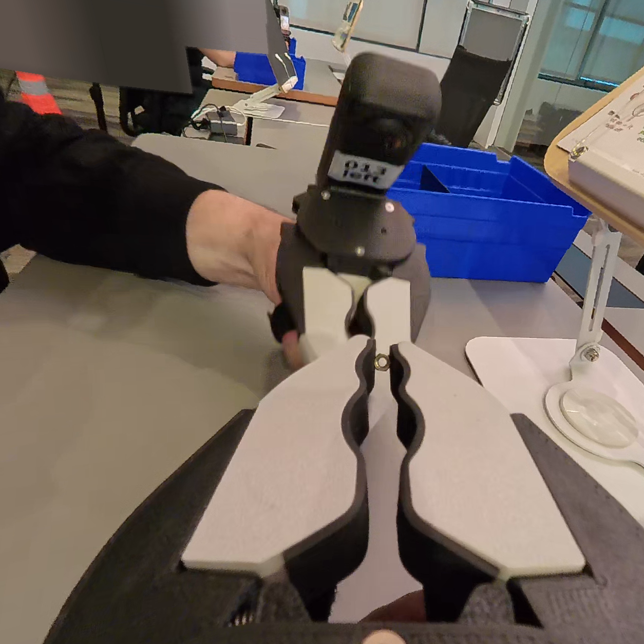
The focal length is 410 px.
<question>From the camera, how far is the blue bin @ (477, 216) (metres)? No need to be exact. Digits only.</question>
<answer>0.44</answer>
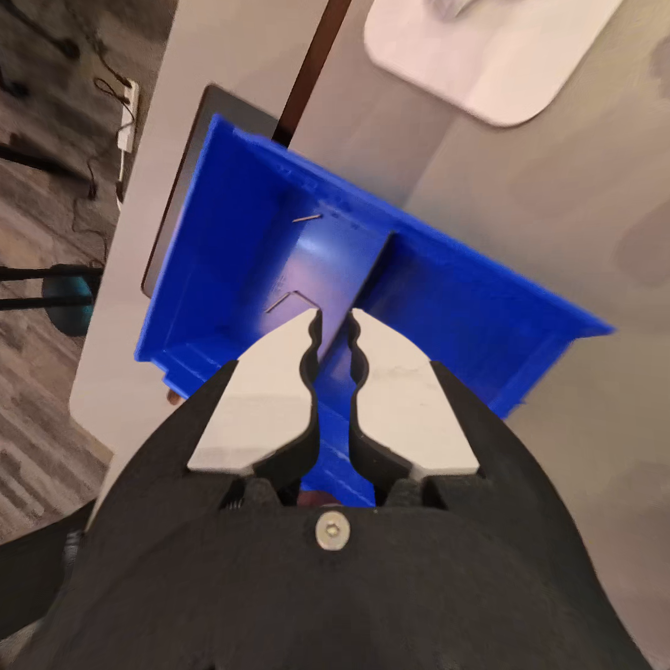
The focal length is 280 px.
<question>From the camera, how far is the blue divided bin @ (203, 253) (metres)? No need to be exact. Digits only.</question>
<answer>0.25</answer>
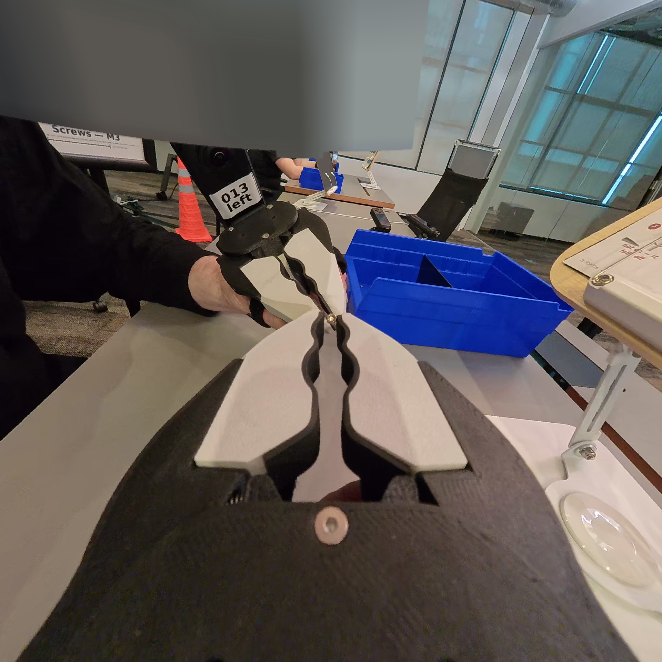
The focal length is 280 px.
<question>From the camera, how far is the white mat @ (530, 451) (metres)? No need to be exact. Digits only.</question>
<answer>0.28</answer>
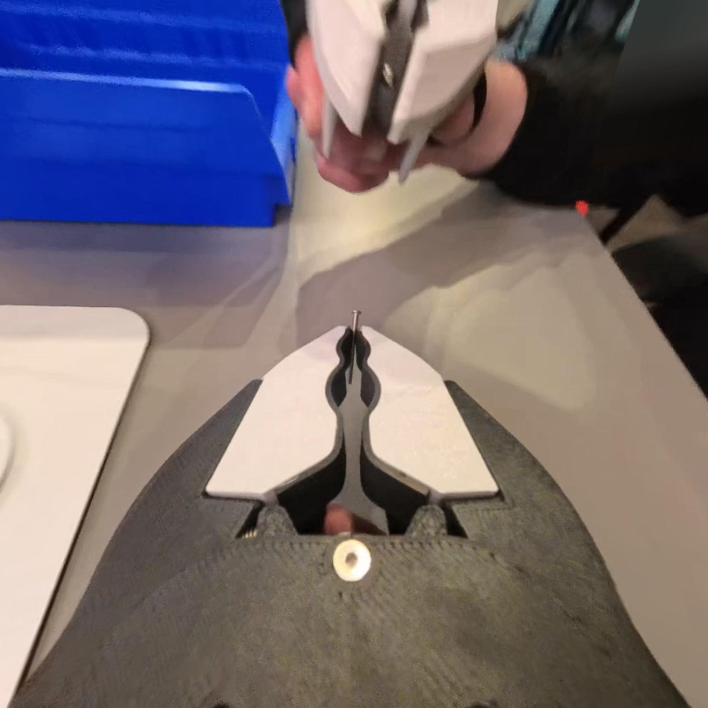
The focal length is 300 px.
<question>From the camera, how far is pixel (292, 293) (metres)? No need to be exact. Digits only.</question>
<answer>0.23</answer>
